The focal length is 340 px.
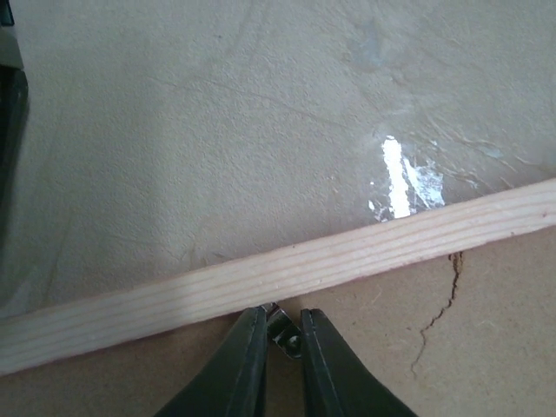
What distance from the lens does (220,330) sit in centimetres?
10.7

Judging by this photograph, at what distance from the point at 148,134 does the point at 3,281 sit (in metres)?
0.07

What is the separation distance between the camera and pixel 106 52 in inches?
4.93

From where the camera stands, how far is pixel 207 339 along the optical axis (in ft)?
0.35

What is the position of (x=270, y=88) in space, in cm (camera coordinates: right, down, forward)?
(-0.3, -4.5, 12.6)

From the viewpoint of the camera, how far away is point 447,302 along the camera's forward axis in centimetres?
10.8

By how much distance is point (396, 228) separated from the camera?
109 millimetres

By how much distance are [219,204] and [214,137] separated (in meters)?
0.02

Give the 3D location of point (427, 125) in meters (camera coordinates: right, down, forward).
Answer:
(0.056, -0.031, 0.126)

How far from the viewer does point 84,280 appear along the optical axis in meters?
0.11

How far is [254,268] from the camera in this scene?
4.08 inches

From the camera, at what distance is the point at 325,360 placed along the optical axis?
6.4cm

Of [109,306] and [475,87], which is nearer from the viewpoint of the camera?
[109,306]

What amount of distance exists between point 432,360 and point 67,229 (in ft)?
0.41

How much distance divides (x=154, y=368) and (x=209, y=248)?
0.136 ft

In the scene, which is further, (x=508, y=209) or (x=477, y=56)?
(x=477, y=56)

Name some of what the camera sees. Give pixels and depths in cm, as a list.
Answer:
- thin crack [439, 314]: 10.7 cm
- bare wooden rail [347, 255]: 10.6 cm
